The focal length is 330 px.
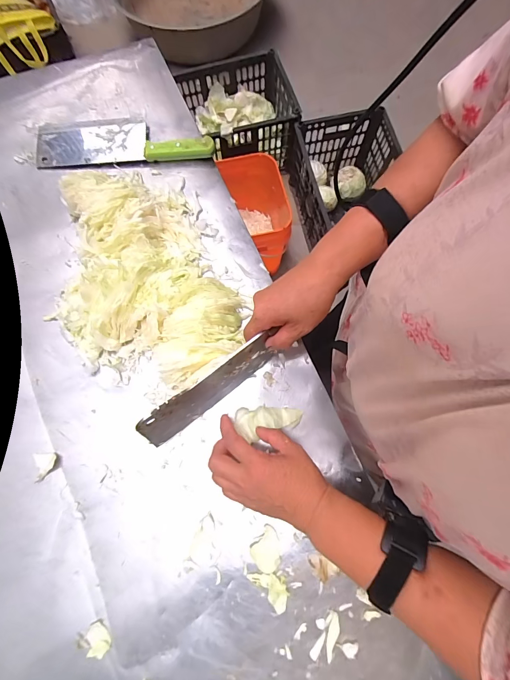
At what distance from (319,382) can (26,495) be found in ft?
1.325

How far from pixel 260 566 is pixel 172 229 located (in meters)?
0.462

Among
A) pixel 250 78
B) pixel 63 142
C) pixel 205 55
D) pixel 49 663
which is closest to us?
pixel 49 663

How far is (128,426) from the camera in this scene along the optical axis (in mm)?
435

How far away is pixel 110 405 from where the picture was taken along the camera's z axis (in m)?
0.444

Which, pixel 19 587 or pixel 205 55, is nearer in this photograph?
pixel 19 587

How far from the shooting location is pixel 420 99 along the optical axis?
1.622m

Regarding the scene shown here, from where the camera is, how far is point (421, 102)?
64.36 inches

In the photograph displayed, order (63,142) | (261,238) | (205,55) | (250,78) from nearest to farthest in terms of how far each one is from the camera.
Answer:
(63,142) → (261,238) → (250,78) → (205,55)

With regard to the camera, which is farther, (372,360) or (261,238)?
(261,238)

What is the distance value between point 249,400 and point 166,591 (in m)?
0.245

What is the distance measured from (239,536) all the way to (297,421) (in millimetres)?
156

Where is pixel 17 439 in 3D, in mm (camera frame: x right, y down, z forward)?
(-316, 133, 434)

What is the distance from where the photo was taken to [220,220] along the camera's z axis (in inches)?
19.92

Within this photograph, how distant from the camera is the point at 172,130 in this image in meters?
0.554

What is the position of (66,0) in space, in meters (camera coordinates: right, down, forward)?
(-0.983, -1.775, 1.700)

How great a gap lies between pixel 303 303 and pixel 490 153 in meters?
0.182

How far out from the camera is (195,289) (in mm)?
429

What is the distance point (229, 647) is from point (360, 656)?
0.149 m

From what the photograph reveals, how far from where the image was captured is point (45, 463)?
422mm

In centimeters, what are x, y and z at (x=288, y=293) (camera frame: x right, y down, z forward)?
(3.5, -4.8, 33.6)

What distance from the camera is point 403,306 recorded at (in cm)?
22.2
